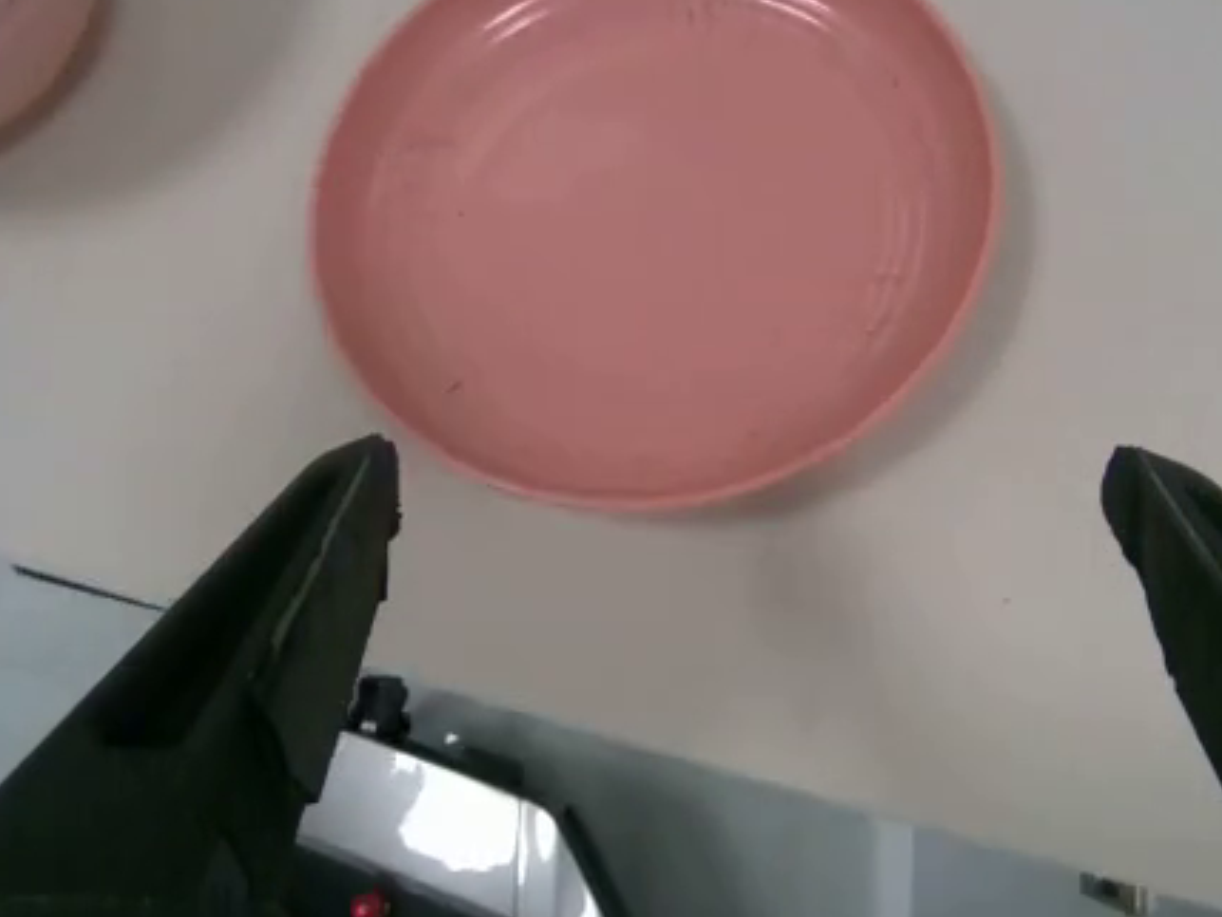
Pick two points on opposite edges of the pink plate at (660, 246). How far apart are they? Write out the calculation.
Physical size ≈ 17.7 cm
Edges: (314, 246), (989, 246)
Size in pixels = 989 − 314 = 675 px
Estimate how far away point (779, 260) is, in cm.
26.3
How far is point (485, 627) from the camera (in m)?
0.237
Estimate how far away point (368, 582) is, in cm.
11.7
